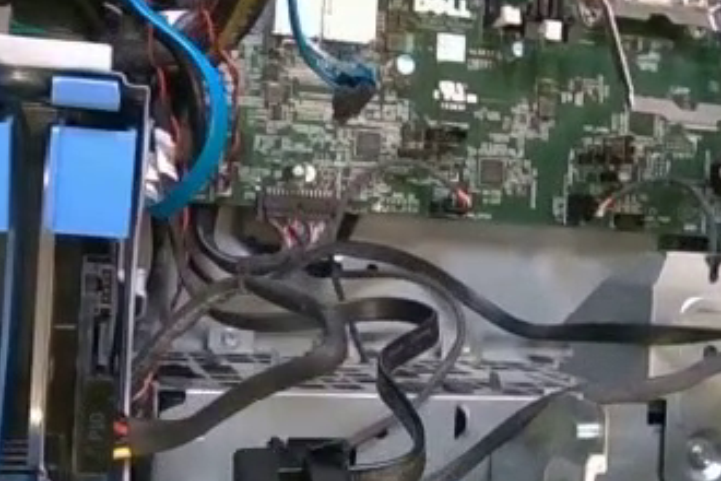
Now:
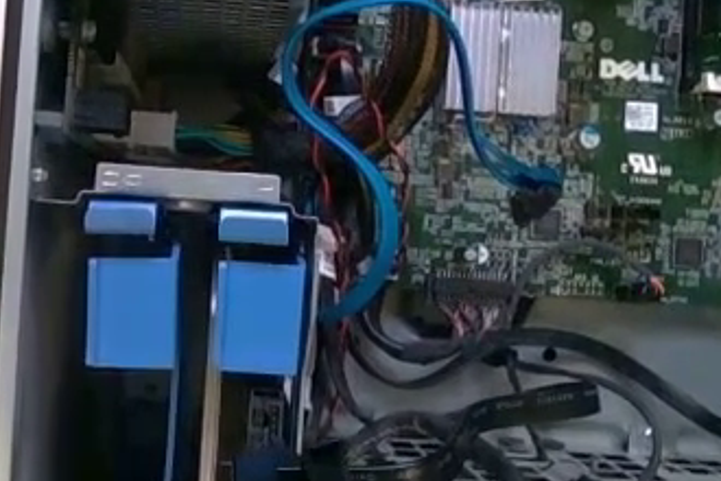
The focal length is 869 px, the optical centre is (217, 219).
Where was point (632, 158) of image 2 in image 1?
[443, 86]
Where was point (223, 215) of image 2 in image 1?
[56, 81]
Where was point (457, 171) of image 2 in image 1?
[286, 94]
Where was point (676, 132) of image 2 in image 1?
[480, 63]
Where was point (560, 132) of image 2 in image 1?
[379, 59]
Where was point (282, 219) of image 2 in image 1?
[114, 87]
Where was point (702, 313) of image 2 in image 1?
[504, 230]
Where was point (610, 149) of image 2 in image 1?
[423, 77]
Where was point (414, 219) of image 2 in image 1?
[245, 137]
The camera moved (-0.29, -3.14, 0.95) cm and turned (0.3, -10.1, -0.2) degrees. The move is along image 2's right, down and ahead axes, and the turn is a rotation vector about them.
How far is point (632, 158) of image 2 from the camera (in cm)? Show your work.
Match in image 1: (443, 86)
Lens distortion: small
Without the rotation = (443, 86) rotated by (-0.3, 10.1, 0.2) degrees = (617, 83)
Disparity in y = 83 − 158 = -75 px
Pixels from centre = 83 − 219 = -136 px
Depth = (focal length × move down − pixels from centre × move ahead) / disparity = (869 × (-3.14) − (-136) × 0.95) / (-75) = (-2728.66 − (-129.2)) / (-75) = -2599.46 / (-75) = 34.7 cm
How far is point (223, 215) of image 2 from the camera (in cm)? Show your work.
Match in image 1: (56, 81)
Lens distortion: small
Without the rotation = (56, 81) rotated by (-0.3, 10.1, 0.2) degrees = (212, 88)
Disparity in y = 88 − 215 = -127 px
Pixels from centre = 88 − 219 = -131 px
Depth = (focal length × move down − pixels from centre × move ahead) / disparity = (869 × (-3.14) − (-131) × 0.95) / (-127) = (-2728.66 − (-124.45)) / (-127) = -2604.21 / (-127) = 20.5 cm
